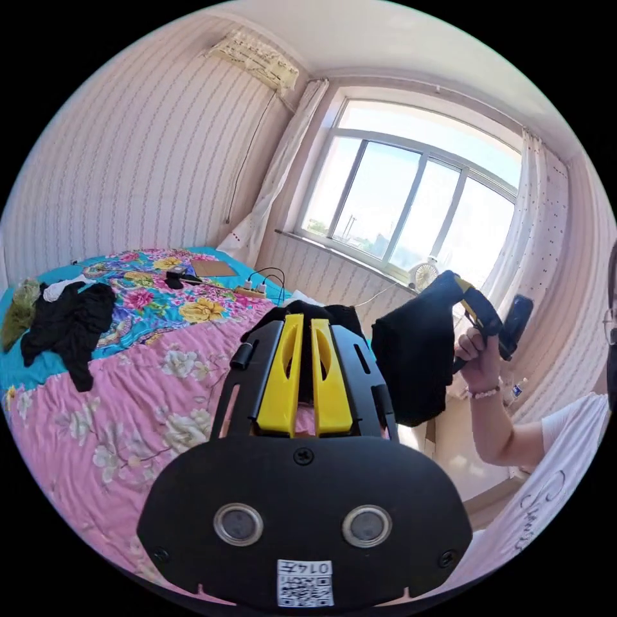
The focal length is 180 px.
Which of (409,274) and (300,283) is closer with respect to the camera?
(409,274)

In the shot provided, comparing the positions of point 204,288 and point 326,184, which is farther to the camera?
point 326,184

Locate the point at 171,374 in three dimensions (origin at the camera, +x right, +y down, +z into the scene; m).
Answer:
(-0.506, 0.214, 0.521)

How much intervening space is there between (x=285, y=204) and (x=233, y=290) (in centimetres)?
140.4

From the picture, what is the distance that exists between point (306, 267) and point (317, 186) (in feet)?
3.498

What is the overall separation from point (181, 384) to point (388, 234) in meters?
2.083

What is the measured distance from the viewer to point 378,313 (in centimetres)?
178.3

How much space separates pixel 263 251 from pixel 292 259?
0.468m

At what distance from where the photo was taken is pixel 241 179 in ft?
5.570

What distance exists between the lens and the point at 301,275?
2.126 m

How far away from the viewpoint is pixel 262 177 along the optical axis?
187.2 centimetres

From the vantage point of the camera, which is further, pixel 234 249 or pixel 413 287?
pixel 234 249

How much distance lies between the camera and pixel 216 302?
1.040 metres

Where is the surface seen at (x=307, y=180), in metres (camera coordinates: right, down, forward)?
(-0.048, -1.667, 1.895)

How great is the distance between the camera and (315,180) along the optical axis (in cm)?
189.3

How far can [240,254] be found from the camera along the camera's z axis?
6.787 ft

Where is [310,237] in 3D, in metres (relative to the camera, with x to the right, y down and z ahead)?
(-0.016, -0.966, 2.139)

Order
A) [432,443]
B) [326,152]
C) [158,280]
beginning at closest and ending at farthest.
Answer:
[158,280]
[432,443]
[326,152]

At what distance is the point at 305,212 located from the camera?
2086mm

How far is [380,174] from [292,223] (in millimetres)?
1223

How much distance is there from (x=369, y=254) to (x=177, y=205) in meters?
2.122

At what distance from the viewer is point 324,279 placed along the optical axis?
200.5 centimetres

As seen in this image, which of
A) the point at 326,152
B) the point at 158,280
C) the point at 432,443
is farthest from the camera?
the point at 326,152
